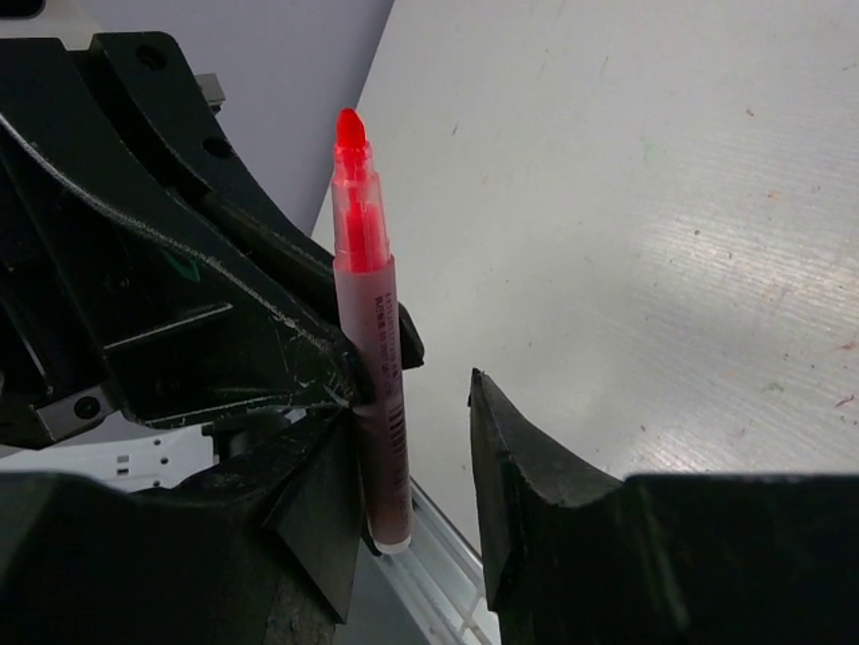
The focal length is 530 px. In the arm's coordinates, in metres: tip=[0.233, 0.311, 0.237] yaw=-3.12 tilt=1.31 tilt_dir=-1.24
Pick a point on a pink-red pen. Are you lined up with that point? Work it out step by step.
Pink-red pen: at (365, 281)
Spot straight below the gripper: (421, 384)
Offset right in the image ~ 0.043 m (measured parallel to the ground, though from here the point appears left of the landing spot)
Offset up in the image ~ 0.007 m
Image right, in the arm's axes = (cos(yaw), sin(yaw)) = (cos(-3.12), sin(-3.12)) = (-1.000, -0.022)
Image up, in the arm's axes = (-sin(yaw), cos(yaw)) = (0.022, -1.000)
Move = offset right * image right + offset up * image up = 0.043 * (-1.000, -0.022) + 0.007 * (0.022, -1.000) = (-0.043, -0.008) m
Target = tip + move = (0.233, 0.311) + (-0.043, -0.008) = (0.190, 0.303) m
Length of the move = sqrt((-0.043)**2 + (-0.008)**2) = 0.044 m
Lined up (within 0.02 m)? 0.044 >= 0.02, so no
